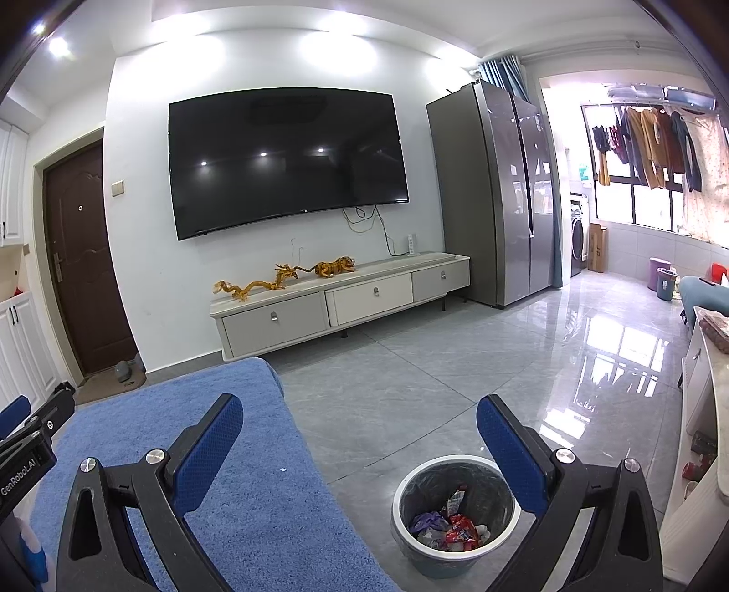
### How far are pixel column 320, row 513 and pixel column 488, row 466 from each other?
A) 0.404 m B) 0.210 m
A

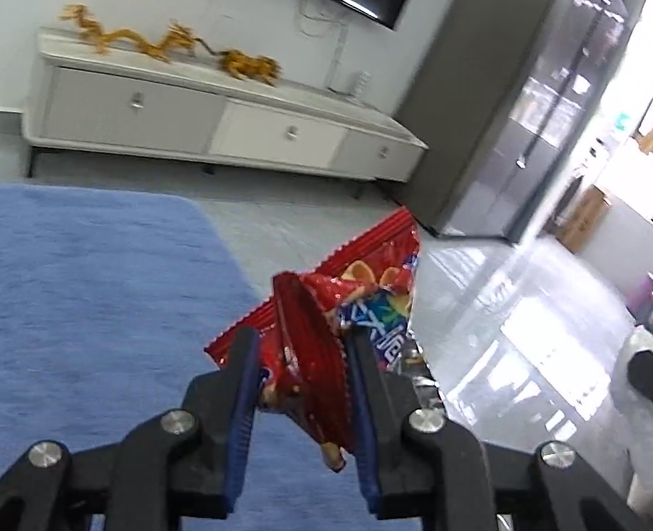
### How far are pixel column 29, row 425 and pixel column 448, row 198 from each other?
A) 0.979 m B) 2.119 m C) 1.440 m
B

